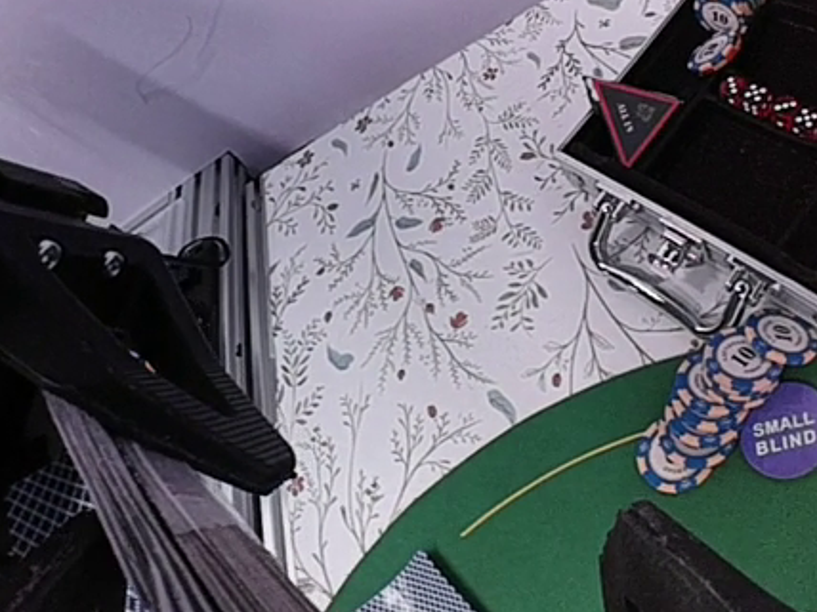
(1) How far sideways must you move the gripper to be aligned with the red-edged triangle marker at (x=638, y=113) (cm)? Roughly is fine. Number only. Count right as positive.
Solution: +18
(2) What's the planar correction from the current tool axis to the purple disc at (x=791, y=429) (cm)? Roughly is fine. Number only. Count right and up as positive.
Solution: [+20, -11]
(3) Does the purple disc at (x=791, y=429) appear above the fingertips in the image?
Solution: yes
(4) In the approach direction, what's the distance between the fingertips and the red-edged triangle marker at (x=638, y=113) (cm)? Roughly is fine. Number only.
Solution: 30
